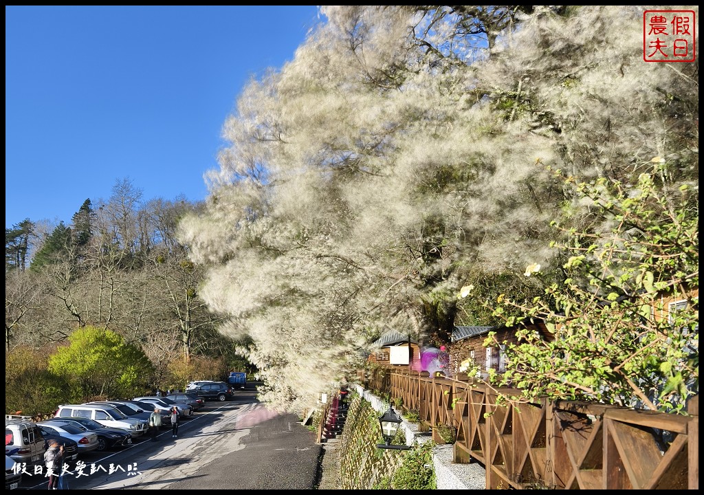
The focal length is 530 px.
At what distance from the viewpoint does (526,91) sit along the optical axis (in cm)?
1080

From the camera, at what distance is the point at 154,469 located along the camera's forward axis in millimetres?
14945

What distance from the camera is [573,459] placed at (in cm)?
349

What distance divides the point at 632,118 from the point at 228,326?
11180mm

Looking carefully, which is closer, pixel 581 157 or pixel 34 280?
pixel 581 157

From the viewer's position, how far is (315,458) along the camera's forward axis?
16953 mm

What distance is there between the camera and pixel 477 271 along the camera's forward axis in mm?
11492

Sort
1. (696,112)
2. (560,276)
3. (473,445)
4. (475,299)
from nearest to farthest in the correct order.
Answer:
1. (473,445)
2. (696,112)
3. (560,276)
4. (475,299)

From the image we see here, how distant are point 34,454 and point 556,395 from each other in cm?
1446

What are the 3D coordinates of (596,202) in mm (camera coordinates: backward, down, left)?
(-4035, -340, -1847)

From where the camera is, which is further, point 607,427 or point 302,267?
point 302,267

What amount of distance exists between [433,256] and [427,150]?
2.90 metres

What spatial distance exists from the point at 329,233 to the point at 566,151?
18.3 ft

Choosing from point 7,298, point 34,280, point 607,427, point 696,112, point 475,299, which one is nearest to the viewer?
point 607,427

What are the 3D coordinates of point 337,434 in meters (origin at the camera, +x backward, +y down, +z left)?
(-21.00, 7.34, 0.55)

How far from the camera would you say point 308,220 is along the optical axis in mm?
12844

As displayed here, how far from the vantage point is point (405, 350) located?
47.6 ft

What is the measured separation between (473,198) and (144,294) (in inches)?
1253

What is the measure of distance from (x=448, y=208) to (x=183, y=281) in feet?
115

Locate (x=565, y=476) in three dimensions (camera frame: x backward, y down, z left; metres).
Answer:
(-3.82, 1.63, -1.53)

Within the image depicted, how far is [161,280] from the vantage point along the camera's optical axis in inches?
1626

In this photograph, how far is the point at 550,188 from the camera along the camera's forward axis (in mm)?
10469

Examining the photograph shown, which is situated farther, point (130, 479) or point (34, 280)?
point (34, 280)
